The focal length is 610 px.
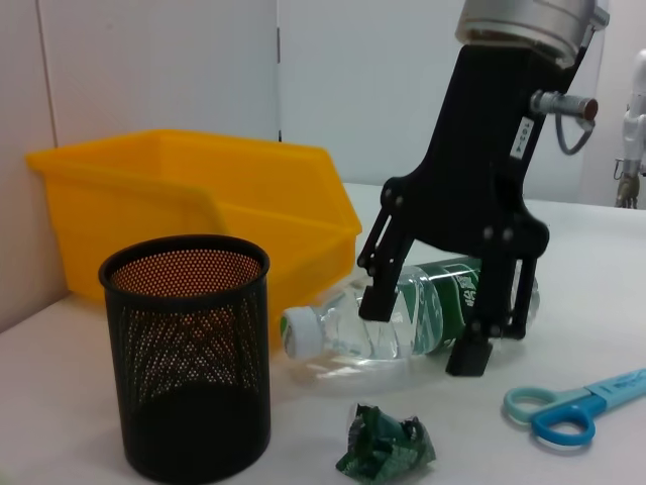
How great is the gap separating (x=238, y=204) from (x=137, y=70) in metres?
0.161

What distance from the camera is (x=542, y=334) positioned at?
45.2 centimetres

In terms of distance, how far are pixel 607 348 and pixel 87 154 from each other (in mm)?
419

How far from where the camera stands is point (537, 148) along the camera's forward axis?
2.540 ft

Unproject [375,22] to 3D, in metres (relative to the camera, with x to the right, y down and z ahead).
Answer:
(0.075, -0.280, 0.779)

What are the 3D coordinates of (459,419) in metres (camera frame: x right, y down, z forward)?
(0.083, 0.102, 0.359)

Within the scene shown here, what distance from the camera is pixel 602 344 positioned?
44.0 cm

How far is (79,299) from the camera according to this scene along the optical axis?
0.513 metres

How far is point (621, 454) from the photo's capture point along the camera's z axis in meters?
0.331

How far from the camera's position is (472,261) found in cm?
42.7

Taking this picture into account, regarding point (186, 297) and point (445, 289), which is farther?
point (445, 289)

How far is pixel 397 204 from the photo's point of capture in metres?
0.286

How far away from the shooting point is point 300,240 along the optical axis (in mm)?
509

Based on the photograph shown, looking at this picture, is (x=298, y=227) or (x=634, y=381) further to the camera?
(x=298, y=227)

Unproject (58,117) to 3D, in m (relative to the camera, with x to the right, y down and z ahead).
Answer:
(-0.204, -0.100, 0.491)

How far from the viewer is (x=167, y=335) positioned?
0.939ft

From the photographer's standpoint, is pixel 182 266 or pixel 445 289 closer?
pixel 182 266

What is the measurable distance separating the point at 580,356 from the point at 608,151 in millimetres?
2109

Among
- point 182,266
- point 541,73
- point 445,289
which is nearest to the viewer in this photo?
point 541,73

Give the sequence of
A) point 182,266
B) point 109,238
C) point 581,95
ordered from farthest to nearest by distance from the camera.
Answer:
1. point 581,95
2. point 109,238
3. point 182,266

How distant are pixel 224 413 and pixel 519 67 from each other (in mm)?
210

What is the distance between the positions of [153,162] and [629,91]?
211.8 cm

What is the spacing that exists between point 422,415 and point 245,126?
0.506m
